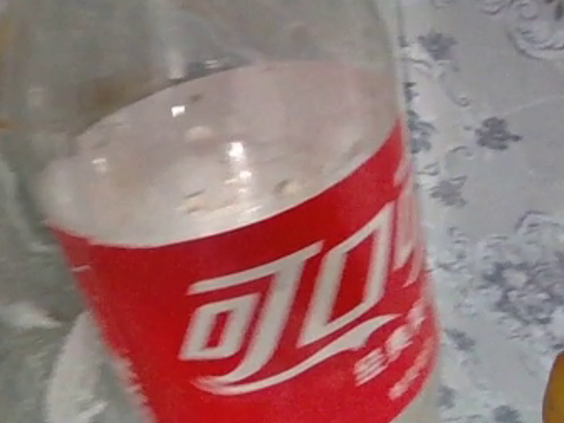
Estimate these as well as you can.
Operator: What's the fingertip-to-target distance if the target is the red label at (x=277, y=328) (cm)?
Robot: 1.3 centimeters
